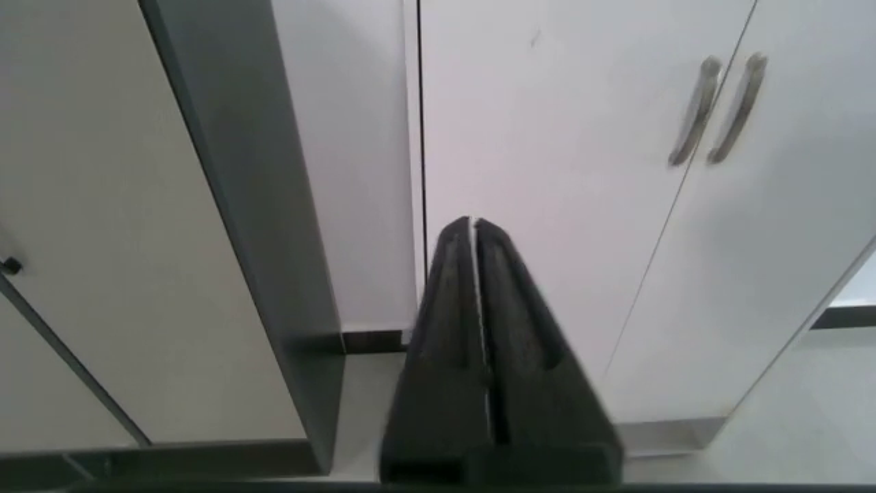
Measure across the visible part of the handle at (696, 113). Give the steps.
Physical size ≈ 8.0 cm
Edge pixels: (679, 163), (716, 57)
Size in the image = √((716 − 679)² + (163 − 57)²) = 112 px
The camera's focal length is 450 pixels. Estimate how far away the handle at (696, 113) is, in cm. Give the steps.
Depth = focal length × physical size ÷ size in the image = 450 × 8.0 ÷ 112 = 32.1 cm
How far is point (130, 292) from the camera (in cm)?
43.9
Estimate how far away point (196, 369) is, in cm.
53.2
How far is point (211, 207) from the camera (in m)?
0.375
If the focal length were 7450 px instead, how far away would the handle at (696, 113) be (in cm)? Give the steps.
Depth = focal length × physical size ÷ size in the image = 7450 × 8.0 ÷ 112 = 532.1 cm
